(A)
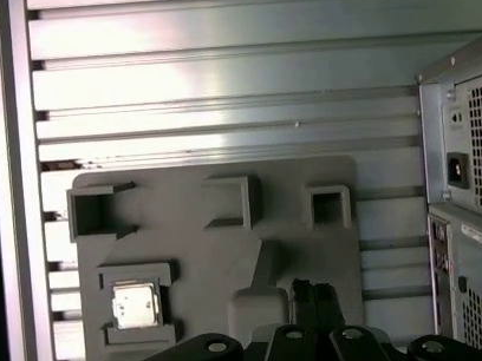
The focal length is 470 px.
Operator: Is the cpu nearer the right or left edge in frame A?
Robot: Left.
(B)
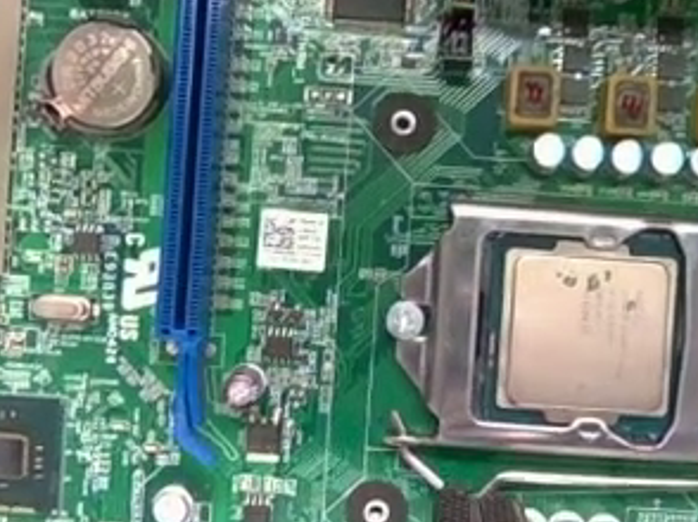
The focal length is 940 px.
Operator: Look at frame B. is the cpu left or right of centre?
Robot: Right.
